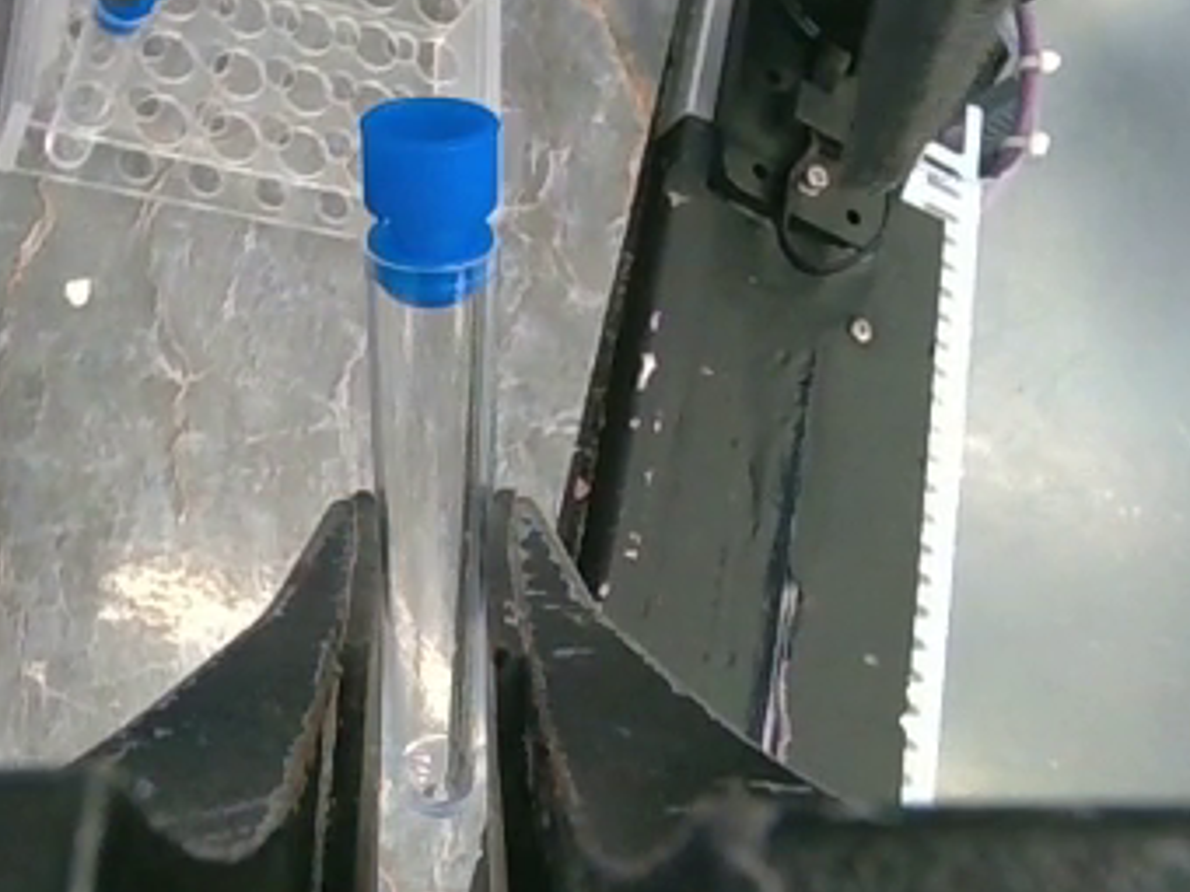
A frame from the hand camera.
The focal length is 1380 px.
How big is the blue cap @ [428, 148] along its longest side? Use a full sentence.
Tip to tip, the blue cap @ [428, 148] measures about 1.9 cm.

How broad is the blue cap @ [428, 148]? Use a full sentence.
A grasp on the blue cap @ [428, 148] requires a jaw opening of about 1.1 cm.

